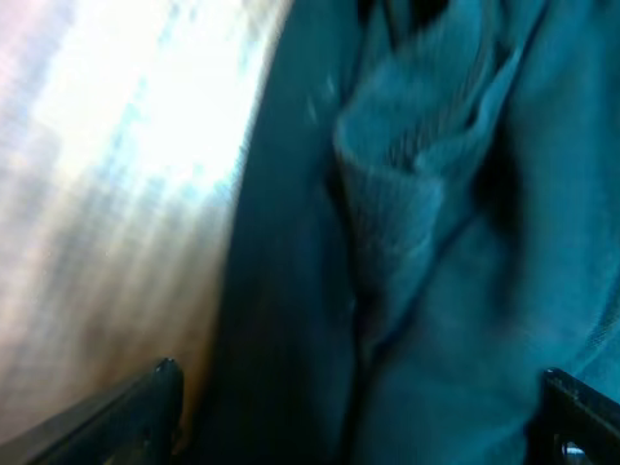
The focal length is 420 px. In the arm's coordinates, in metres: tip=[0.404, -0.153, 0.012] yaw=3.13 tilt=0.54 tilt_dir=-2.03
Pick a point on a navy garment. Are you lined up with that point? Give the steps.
Navy garment: at (517, 233)
Spot straight below the gripper: (351, 377)
Error right in the picture ≈ 0.044 m
Error up in the picture ≈ 0.035 m
Picture right, in the arm's axes = (cos(yaw), sin(yaw)) = (cos(3.13), sin(3.13)) = (-1.000, 0.012)
Picture up, in the arm's axes = (-sin(yaw), cos(yaw)) = (-0.012, -1.000)
Move = error right × picture right + error up × picture up = 0.044 × (-1.000, 0.012) + 0.035 × (-0.012, -1.000) = (-0.044, -0.034) m
Goal = tip + move = (0.404, -0.153) + (-0.044, -0.034) = (0.360, -0.187) m
Distance to move = √((-0.044)² + (-0.034)²) = 0.056 m
Lined up (within 0.02 m)? 0.056 ≥ 0.02, so no
